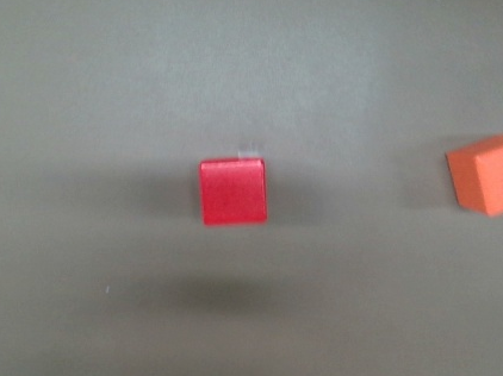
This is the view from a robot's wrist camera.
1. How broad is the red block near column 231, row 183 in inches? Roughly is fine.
about 2 inches
